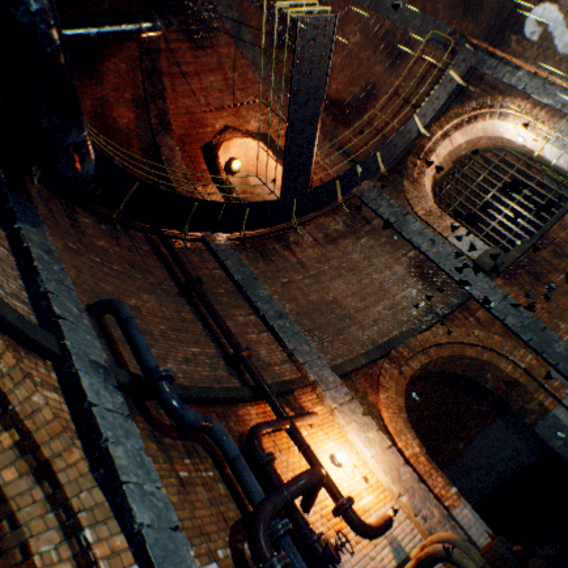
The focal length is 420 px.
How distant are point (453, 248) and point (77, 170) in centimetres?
1001

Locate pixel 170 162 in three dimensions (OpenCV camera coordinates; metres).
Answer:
(-3.28, -3.58, 12.59)

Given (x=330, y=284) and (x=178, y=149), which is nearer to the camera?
(x=330, y=284)

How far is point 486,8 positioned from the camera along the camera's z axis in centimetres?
1225

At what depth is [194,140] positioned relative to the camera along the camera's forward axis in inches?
540

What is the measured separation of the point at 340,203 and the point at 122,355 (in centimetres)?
946

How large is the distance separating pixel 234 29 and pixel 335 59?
362cm

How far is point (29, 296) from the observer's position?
4.60 metres

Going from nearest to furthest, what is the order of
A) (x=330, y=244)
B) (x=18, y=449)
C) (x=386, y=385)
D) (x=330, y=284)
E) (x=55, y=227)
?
(x=18, y=449), (x=55, y=227), (x=386, y=385), (x=330, y=284), (x=330, y=244)

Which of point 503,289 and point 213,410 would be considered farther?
point 503,289

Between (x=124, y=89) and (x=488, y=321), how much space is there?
12.2 metres

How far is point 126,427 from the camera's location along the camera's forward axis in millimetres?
4074

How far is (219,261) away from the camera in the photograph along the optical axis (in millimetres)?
10716

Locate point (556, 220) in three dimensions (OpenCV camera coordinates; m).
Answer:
(7.46, -1.73, 10.88)

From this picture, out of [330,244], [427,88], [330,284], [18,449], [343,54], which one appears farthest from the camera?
[343,54]

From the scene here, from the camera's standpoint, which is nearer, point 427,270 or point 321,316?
point 321,316

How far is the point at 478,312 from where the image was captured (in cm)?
1082

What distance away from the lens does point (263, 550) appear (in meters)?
4.24

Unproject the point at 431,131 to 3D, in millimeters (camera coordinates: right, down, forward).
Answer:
(4868, -5004, 13369)

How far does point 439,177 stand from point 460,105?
3104 mm

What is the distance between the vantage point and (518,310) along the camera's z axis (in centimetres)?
1039

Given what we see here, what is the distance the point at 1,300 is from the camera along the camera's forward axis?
3629mm

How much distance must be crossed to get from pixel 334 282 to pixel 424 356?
3.13m
